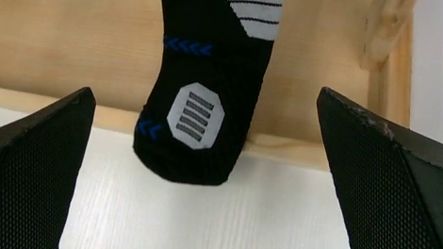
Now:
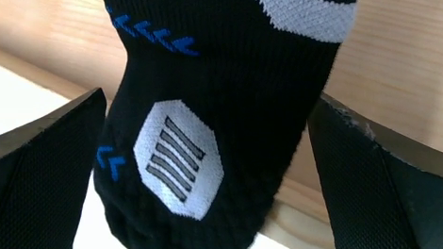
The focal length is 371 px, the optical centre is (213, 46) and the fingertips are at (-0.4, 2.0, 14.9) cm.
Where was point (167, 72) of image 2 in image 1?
[192, 67]
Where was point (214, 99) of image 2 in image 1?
[218, 77]
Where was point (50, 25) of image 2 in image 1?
[55, 71]
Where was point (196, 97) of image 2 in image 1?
[208, 78]
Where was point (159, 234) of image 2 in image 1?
[187, 162]
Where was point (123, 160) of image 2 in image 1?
[159, 126]
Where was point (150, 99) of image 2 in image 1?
[178, 85]
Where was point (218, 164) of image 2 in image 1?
[221, 110]
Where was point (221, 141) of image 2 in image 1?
[222, 97]
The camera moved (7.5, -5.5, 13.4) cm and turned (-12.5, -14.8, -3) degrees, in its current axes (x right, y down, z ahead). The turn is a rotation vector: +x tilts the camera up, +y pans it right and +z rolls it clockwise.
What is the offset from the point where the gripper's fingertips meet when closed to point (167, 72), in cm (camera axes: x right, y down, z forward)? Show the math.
In image 1: (192, 67)
Lens distortion: small
With the camera's turn undone = (192, 67) rotated by (12.5, 14.8, 3) degrees = (291, -14)
Disparity in x = 291 − 167 = 124 px
Pixels from centre = 291 − 213 = 78 px
Depth = (focal length × move right − pixels from centre × move ahead) / disparity = (371 × 7.5 − 78 × 13.4) / 124 = (2782.5 − 1045.2) / 124 = 1737.3 / 124 = 14.0 cm
Right of the camera = (x − centre x) × depth / focal length = (167 − 213) × 14.0 / 371 = -1.7 cm
Down from the camera = (y − centre y) × depth / focal length = (72 − 46) × 14.0 / 371 = 1.0 cm
From the fingertips = (right, down, depth) − fingertips = (-1.7, 1.0, 14.0) − (-0.4, 2.0, 14.9) = (-1.3, -1.0, -0.9) cm
Between the fingers? maybe
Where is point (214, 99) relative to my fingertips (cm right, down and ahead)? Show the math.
In image 1: (218, 77)
Lens distortion: small
With the camera's turn undone = (218, 77) rotated by (12.5, 14.8, 3) degrees = (318, -2)
Disparity in x = 318 − 214 = 104 px
Pixels from centre = 318 − 213 = 105 px
Depth = (focal length × move right − pixels from centre × move ahead) / disparity = (371 × 7.5 − 105 × 13.4) / 104 = (2782.5 − 1407) / 104 = 1375.5 / 104 = 13.2 cm
Right of the camera = (x − centre x) × depth / focal length = (214 − 213) × 13.2 / 371 = 0.0 cm
Down from the camera = (y − centre y) × depth / focal length = (99 − 46) × 13.2 / 371 = 1.9 cm
From the fingertips = (right, down, depth) − fingertips = (0.0, 1.9, 13.2) − (-0.4, 2.0, 14.9) = (0.4, -0.1, -1.7) cm
Between the fingers? maybe
